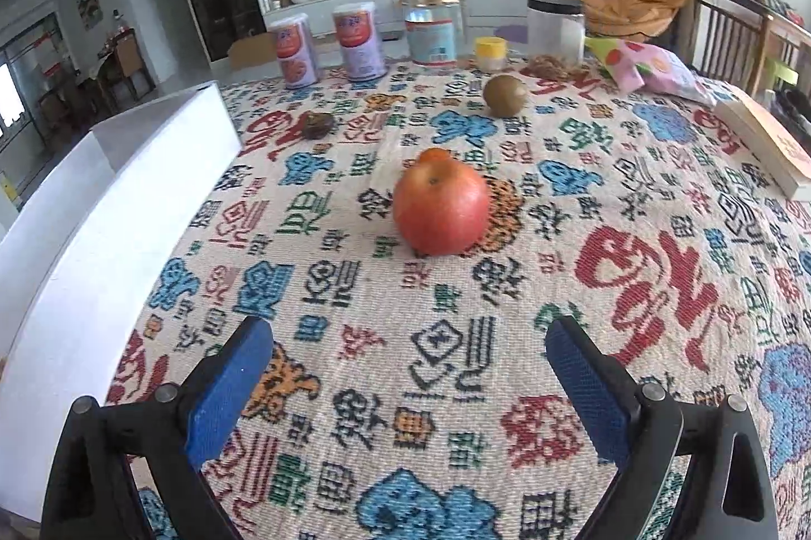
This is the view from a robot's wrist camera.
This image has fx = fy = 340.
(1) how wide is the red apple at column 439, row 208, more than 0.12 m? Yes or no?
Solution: No.
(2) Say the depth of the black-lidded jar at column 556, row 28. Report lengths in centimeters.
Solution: Approximately 38.6 cm.
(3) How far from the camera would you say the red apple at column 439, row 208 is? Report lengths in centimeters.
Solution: Its depth is about 20.9 cm.
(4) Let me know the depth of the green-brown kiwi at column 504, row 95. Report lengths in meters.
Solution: About 0.339 m.
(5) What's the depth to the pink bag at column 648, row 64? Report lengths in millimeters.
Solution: 357 mm or so.
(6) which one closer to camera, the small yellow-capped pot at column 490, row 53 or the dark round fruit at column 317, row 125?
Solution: The dark round fruit.
